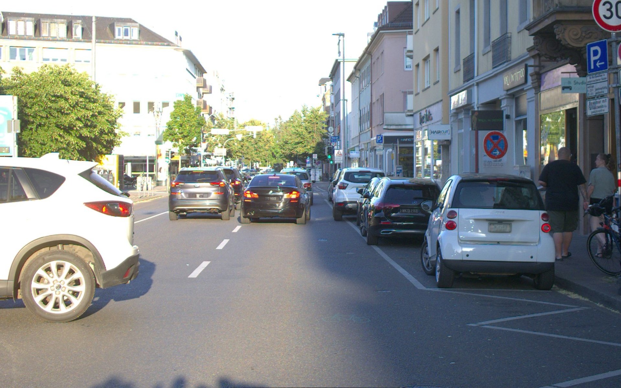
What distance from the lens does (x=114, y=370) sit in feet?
28.3

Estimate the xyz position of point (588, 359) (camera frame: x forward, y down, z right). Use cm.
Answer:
(946, 143, 239)

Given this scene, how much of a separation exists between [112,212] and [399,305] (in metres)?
3.84

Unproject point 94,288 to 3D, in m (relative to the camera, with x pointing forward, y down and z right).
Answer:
(11.11, 0.98, -2.14)

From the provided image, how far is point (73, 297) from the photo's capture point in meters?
11.0

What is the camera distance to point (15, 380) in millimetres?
8319

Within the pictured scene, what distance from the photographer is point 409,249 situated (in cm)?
2305

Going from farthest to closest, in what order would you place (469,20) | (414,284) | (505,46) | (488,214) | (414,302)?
(469,20) → (505,46) → (414,284) → (488,214) → (414,302)

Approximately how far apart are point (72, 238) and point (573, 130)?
54.3 ft

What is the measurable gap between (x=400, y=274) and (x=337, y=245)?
6.41 meters

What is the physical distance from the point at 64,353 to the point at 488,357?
12.0ft

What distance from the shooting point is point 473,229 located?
48.5ft

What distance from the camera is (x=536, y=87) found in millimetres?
29556

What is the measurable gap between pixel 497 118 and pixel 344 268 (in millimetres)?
15683

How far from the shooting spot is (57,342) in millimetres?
10222

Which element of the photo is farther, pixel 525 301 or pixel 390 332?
pixel 525 301

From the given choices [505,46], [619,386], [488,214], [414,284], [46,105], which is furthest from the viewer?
[46,105]

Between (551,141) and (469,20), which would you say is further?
(469,20)

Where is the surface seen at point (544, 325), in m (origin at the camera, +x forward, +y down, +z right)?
(11.66, 1.41, 2.48)

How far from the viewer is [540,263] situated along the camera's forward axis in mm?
14704

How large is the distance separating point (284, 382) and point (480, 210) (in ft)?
23.0

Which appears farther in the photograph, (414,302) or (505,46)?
(505,46)

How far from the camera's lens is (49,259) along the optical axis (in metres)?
11.2
